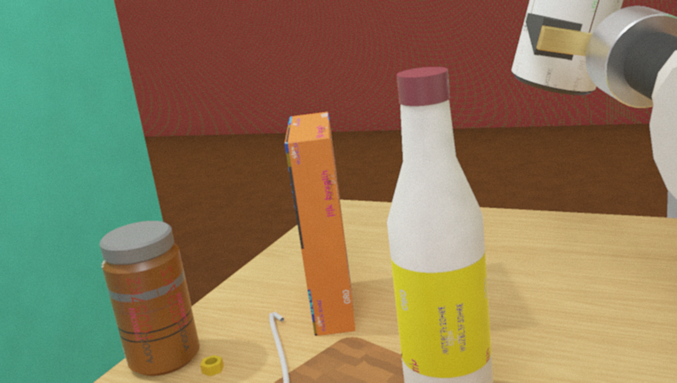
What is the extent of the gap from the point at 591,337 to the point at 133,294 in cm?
35.5

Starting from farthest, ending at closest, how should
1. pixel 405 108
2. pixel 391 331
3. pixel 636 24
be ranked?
1. pixel 391 331
2. pixel 636 24
3. pixel 405 108

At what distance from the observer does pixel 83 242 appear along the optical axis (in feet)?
3.118

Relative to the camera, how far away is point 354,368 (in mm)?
539

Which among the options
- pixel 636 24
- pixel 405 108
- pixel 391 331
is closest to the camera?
pixel 405 108

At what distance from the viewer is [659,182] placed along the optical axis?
2.454m

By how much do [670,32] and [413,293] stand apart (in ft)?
0.808

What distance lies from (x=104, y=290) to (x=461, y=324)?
0.691 metres

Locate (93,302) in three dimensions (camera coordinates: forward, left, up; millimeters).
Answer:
(971, 340, -155)

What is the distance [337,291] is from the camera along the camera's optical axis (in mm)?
580

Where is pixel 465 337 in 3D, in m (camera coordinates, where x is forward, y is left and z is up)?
(0.437, -0.079, -0.092)

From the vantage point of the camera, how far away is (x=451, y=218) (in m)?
0.414

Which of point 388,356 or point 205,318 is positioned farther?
point 205,318

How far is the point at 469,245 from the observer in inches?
16.55

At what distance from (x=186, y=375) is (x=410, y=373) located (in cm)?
20.0

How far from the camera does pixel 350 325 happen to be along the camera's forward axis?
0.591 metres

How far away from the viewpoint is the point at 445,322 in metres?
0.432

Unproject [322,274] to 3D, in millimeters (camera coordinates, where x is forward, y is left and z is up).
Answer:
(575, 13, -68)

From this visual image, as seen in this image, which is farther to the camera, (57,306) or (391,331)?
(57,306)

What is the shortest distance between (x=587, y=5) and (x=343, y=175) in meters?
2.428

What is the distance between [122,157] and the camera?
100.8cm

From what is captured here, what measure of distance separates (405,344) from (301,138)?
0.182 m
